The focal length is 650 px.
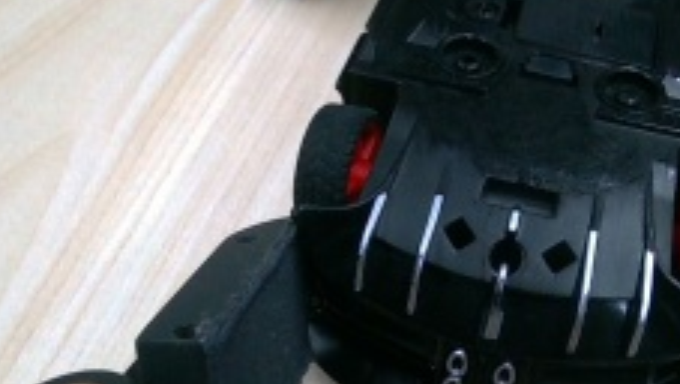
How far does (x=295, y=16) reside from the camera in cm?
17.5

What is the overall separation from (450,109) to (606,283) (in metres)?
0.032

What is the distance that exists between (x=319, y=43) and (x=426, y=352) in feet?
0.343

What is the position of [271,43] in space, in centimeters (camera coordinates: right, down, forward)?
(-1.6, -3.7, 17.0)

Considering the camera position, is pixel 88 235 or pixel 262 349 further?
pixel 88 235

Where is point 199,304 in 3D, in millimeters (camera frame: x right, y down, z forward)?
(-14, 12, 71)

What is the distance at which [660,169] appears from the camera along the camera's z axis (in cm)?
8.0

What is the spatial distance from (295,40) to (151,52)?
0.036 meters

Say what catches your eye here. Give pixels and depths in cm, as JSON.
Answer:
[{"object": "toy car", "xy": [522, 175], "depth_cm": 8.2}]

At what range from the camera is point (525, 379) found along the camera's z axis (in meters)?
0.080

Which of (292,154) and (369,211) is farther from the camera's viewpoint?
(292,154)

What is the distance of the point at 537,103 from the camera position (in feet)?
0.292

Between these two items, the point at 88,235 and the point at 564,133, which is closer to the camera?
the point at 564,133

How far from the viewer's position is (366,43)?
3.92 inches

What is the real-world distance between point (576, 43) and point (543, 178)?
0.027 metres

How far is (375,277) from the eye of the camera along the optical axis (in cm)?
8.2

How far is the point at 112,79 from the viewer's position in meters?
0.169

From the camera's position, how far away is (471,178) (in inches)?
3.28
